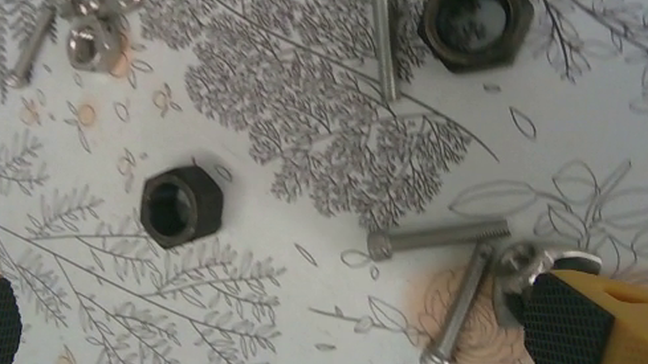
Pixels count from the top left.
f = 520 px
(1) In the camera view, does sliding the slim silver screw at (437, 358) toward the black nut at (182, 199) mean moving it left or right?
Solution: left
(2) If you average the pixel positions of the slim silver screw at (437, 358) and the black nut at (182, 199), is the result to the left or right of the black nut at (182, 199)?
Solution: right
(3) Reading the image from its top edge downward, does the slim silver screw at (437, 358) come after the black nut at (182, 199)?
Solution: yes
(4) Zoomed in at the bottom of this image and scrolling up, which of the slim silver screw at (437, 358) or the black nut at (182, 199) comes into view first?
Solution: the slim silver screw
